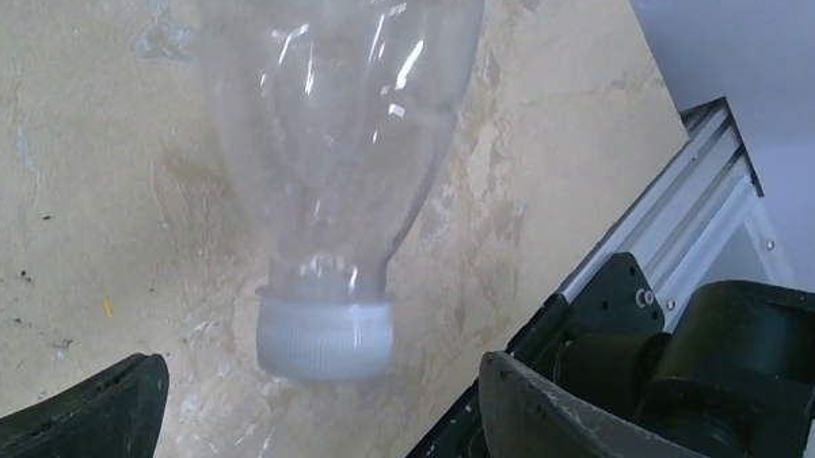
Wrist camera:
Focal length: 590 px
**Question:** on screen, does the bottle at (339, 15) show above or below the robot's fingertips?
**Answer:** The bottle at (339, 15) appears above the robot's fingertips in the shot.

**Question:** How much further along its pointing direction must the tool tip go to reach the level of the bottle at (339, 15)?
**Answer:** Still 9 inches.

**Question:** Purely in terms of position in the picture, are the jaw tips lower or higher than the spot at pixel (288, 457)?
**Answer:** The jaw tips are higher in the picture.

